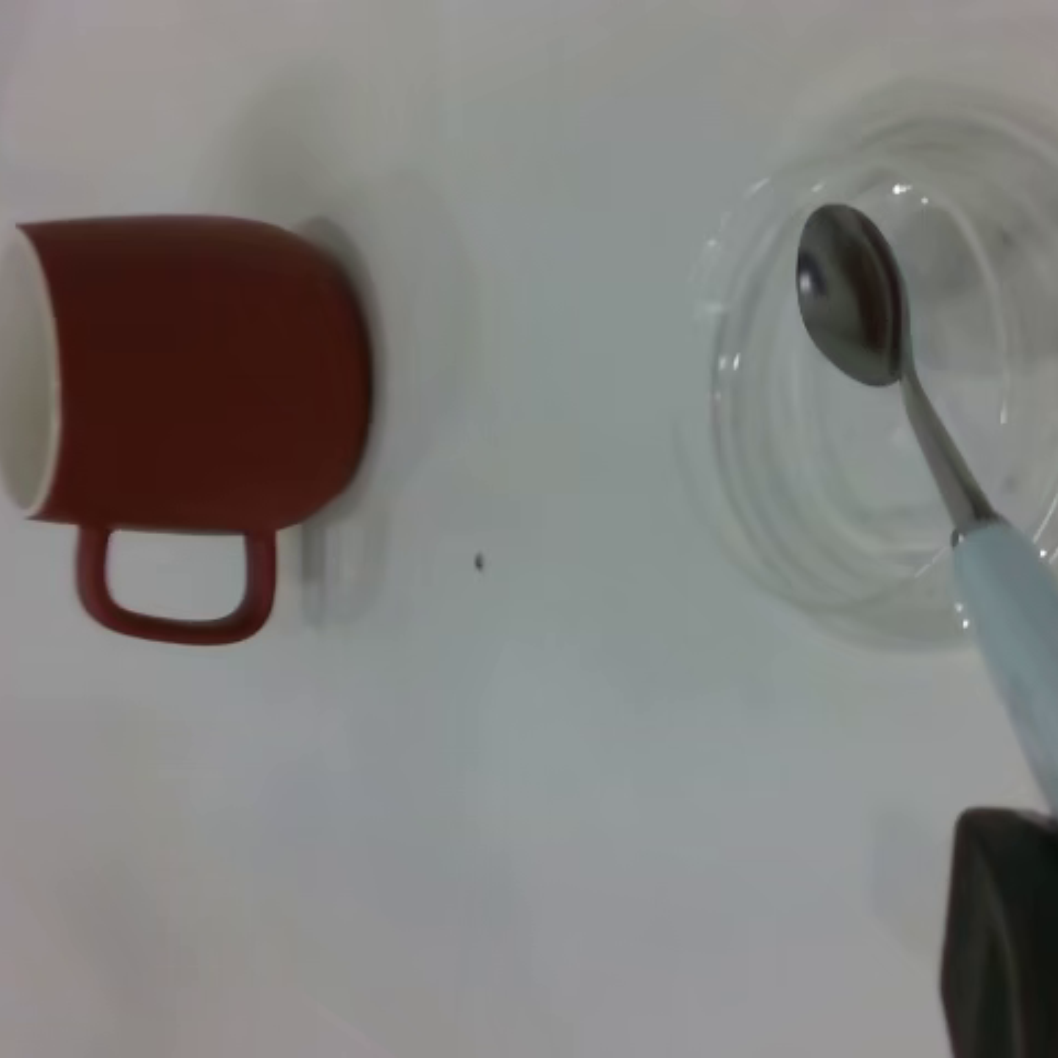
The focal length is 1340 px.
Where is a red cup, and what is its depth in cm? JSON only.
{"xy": [179, 358], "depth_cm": 35.0}
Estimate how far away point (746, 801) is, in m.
0.275
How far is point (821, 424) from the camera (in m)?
0.250
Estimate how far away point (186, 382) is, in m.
0.351
